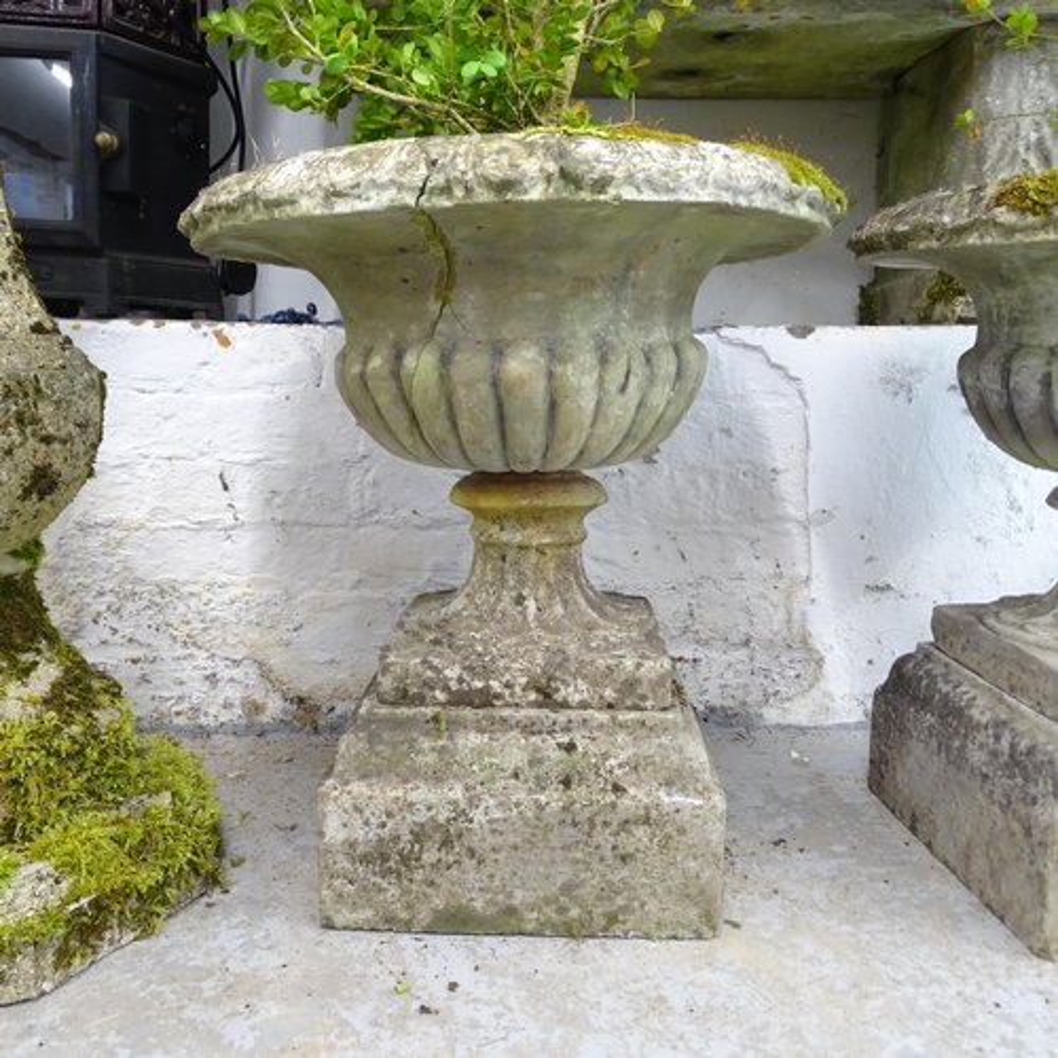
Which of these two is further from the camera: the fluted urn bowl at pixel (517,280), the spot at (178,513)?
the spot at (178,513)
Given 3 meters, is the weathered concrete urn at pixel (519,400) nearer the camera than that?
yep
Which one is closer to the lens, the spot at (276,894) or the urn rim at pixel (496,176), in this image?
the urn rim at pixel (496,176)
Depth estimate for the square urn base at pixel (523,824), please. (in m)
approx. 1.39 meters
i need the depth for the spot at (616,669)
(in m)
approx. 1.46 meters
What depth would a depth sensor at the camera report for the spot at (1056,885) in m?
approx. 1.35 meters
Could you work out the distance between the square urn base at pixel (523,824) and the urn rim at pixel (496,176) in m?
approx. 0.57 meters
